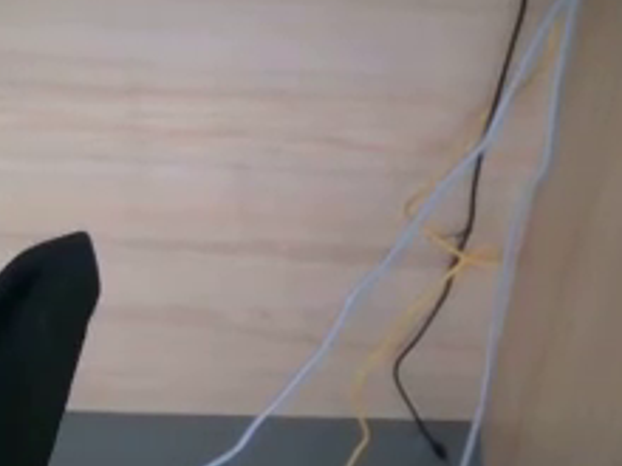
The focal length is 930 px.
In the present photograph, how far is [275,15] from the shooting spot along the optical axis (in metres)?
0.915

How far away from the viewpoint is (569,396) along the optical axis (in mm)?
816

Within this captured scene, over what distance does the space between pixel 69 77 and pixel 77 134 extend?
0.224 ft

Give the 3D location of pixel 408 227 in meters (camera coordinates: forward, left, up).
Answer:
(1.071, -0.114, 0.005)

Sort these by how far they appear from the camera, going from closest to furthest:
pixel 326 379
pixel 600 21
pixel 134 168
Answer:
pixel 600 21 < pixel 134 168 < pixel 326 379

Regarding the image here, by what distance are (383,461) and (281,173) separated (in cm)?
45.3

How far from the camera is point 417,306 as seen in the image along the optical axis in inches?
45.60

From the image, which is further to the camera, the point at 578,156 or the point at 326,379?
the point at 326,379

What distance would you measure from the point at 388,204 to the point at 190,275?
0.854 feet

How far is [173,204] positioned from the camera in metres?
1.076

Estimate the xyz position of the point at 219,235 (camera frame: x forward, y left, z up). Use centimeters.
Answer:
(110.5, 10.0, -0.5)

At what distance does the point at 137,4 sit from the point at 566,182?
433 millimetres

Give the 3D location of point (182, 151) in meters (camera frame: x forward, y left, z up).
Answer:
(1.026, 0.131, 0.084)

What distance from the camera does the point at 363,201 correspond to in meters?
1.055

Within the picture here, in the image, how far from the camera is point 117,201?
107.8cm

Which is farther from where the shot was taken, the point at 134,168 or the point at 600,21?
the point at 134,168

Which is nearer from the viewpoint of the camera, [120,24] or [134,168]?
[120,24]

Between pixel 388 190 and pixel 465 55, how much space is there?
0.601 feet

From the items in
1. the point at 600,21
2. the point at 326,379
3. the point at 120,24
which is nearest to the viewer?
the point at 600,21

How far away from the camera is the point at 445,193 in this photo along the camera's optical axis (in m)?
1.029

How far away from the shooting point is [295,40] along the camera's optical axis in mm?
929

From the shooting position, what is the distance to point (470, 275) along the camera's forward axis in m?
1.102

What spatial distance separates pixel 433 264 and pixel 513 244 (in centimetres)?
9.8
